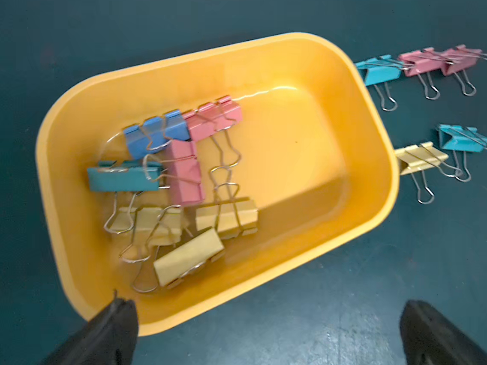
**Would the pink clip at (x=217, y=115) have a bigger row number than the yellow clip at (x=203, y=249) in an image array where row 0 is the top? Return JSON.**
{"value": "no"}

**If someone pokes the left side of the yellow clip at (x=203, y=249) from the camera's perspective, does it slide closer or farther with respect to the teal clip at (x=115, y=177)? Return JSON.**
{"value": "farther"}

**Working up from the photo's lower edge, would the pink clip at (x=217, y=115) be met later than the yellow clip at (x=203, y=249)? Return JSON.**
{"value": "yes"}

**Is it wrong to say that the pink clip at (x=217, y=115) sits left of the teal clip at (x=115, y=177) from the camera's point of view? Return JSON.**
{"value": "yes"}

